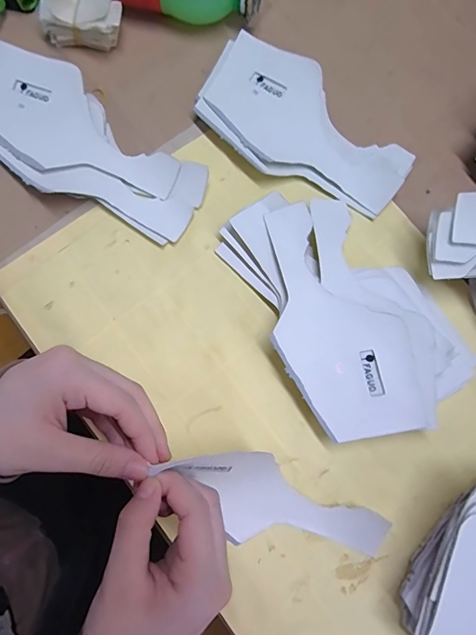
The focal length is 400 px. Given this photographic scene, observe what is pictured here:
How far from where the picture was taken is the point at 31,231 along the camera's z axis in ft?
1.136

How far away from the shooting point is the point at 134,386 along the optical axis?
0.830 feet

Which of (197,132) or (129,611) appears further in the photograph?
(197,132)

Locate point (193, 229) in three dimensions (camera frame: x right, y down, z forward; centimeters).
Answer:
(-3.9, -7.6, 34.8)

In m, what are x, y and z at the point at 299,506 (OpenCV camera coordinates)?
(0.046, 0.141, 0.300)

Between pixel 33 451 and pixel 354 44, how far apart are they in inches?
17.24

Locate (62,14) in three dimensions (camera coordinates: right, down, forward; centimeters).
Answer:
(-15.1, -26.1, 34.6)

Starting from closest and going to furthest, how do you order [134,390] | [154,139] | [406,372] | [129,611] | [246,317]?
[129,611] → [134,390] → [406,372] → [246,317] → [154,139]

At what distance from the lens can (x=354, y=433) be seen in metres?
0.299

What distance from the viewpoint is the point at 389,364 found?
30.3cm

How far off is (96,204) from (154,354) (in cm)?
14.2

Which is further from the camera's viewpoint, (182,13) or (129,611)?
(182,13)

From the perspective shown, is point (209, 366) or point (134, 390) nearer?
point (134, 390)

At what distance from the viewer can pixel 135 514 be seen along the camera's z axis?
8.65 inches

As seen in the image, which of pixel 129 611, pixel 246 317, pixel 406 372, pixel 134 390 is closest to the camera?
pixel 129 611

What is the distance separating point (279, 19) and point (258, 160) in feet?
0.521

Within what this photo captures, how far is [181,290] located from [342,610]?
0.892 ft

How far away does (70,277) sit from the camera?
338 millimetres

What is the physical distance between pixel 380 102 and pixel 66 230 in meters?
0.311

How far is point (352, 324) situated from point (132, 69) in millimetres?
310

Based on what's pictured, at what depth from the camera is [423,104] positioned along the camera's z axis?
378 millimetres

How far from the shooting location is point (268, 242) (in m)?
0.327

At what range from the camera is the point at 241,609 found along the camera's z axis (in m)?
0.293
